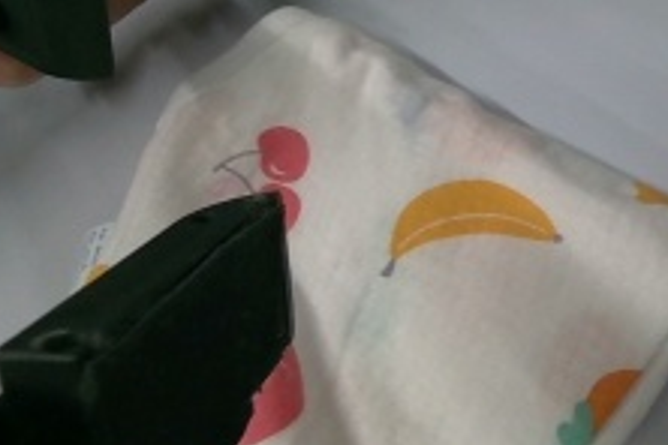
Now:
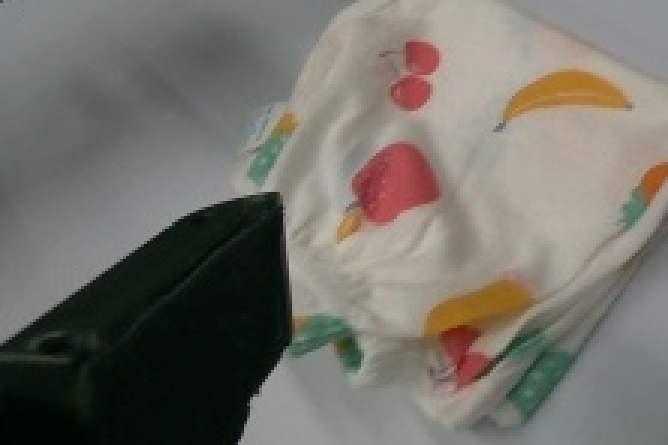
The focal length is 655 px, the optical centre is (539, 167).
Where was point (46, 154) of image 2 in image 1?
out of view
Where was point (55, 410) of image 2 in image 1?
on the gripper
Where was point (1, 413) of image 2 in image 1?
on the gripper
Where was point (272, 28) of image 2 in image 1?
out of view
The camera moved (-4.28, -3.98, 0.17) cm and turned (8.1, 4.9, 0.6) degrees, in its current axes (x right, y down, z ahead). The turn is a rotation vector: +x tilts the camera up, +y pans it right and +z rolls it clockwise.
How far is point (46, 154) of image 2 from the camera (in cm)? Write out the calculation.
Same point in image 1: out of view, so can't triangulate
Depth ≈ 31.7 cm
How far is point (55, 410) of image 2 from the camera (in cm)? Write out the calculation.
Same point in image 1: it moves with the camera, so can't triangulate
Depth ≈ 5.4 cm
